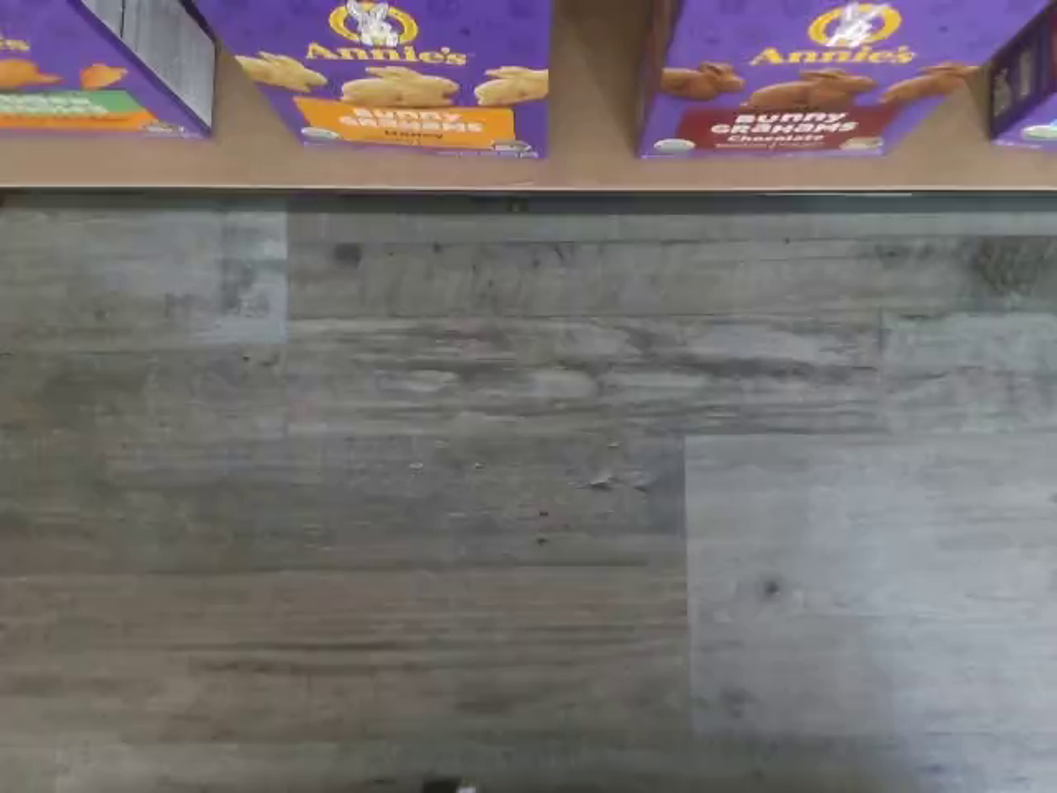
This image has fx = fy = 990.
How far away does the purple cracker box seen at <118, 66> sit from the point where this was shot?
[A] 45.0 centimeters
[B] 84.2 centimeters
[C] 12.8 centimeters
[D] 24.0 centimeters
[A] 45.0 centimeters

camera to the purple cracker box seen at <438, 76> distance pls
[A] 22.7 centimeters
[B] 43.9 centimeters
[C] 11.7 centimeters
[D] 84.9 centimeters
[B] 43.9 centimeters

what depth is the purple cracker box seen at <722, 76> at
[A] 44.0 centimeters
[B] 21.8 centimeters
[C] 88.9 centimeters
[A] 44.0 centimeters

